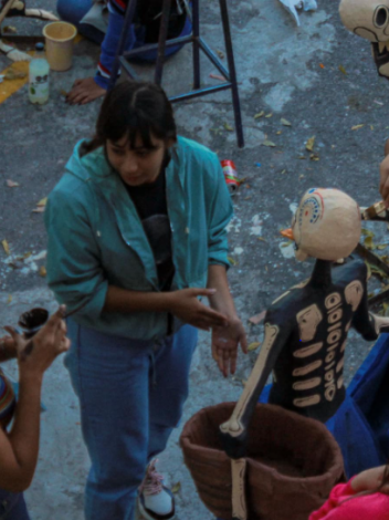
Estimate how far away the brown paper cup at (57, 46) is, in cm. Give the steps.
Opposite edges: (58, 20), (58, 71)
Real size ≈ 41.2 cm
Size in pixels = 71 - 20 = 51 px
Focal length ≈ 810 px
Depth = focal length · real size / size in pixels = 810 · 41.2 / 51 = 654.4 cm
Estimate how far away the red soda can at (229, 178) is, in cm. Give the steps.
Opposite edges: (225, 159), (234, 194)
Real size ≈ 25.3 cm
Size in pixels = √((234 - 225)² + (194 - 159)²) = 36 px
Depth = focal length · real size / size in pixels = 810 · 25.3 / 36 = 569.2 cm
